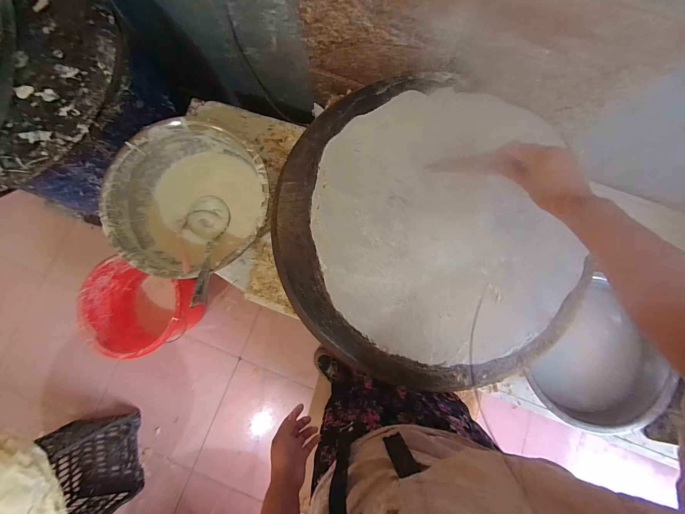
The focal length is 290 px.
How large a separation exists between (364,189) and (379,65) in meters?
0.399

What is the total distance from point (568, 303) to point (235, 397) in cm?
131.1

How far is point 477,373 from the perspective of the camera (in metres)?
0.465

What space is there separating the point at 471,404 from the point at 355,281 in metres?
1.087

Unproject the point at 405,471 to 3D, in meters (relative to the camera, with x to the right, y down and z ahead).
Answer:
(0.090, 0.307, 0.417)

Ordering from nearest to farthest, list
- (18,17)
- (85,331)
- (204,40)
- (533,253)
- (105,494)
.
(533,253) < (18,17) < (204,40) < (85,331) < (105,494)

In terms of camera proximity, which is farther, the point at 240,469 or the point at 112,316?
the point at 240,469

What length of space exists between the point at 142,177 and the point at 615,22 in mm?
994

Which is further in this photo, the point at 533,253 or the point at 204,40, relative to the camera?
the point at 204,40

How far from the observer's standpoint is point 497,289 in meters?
0.477

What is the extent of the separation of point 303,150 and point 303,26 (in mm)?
381

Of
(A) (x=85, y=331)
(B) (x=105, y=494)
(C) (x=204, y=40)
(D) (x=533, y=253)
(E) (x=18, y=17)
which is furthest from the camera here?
(B) (x=105, y=494)

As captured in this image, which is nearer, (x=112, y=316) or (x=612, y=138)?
(x=612, y=138)

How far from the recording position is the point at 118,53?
2.175 feet

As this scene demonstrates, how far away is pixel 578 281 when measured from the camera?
47.7 cm

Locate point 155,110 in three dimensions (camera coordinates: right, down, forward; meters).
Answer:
(-0.548, -0.430, 0.851)

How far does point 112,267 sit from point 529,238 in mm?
1334

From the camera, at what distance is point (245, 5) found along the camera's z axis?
0.675 meters

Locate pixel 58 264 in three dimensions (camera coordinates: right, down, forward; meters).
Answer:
(-1.326, 0.037, 1.359)

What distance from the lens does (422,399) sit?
2.285ft

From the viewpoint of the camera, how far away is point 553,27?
476 mm

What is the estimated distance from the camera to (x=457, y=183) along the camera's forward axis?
488mm

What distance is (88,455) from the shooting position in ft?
4.003
